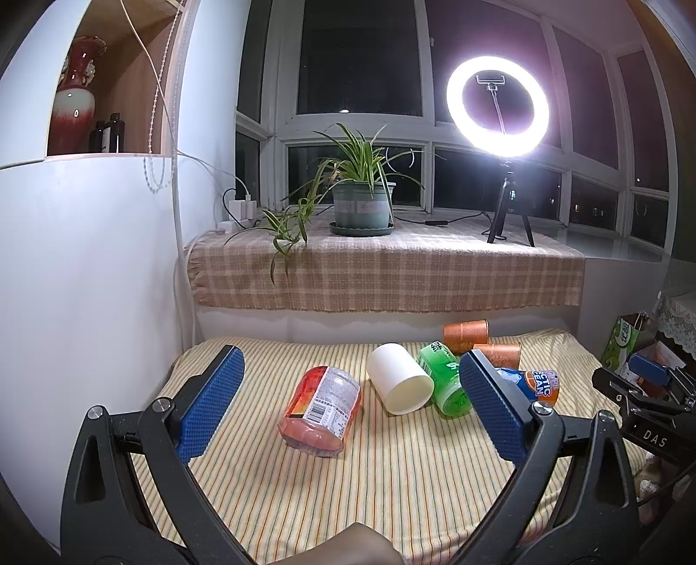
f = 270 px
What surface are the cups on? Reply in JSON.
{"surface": "striped cloth"}

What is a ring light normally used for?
It gives even lighting for photos or videos.

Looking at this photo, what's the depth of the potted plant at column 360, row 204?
Approximately 55.1 centimetres.

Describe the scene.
A gripper with blue pads reaches over a striped cloth holding several cups and containers, including a white one and a green one. Behind them, a potted plant and a lit ring light stand on a ledge covered with a checked cloth. The windows behind are dark, and a vase sits in a niche on the left.

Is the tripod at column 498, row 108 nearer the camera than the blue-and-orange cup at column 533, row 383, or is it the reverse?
The blue-and-orange cup.

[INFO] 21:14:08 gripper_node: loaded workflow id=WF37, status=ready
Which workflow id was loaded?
WF37

